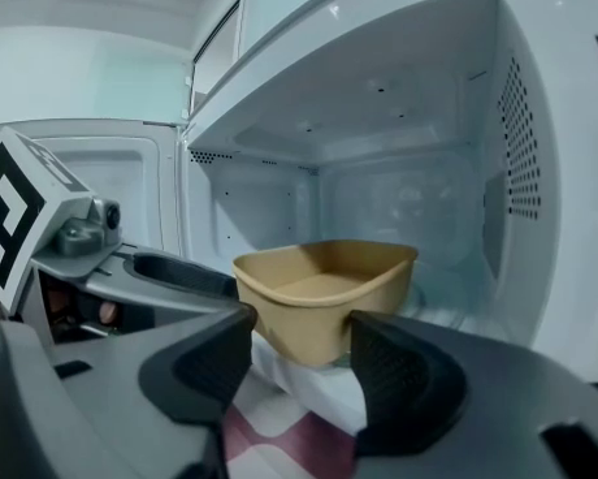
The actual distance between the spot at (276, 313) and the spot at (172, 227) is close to 18.2cm.
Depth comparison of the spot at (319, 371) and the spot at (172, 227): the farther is the spot at (172, 227).
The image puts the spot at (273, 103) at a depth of 11.8cm.
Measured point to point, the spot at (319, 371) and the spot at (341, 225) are 30.4cm apart.
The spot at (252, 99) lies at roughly 11.2cm from the camera.
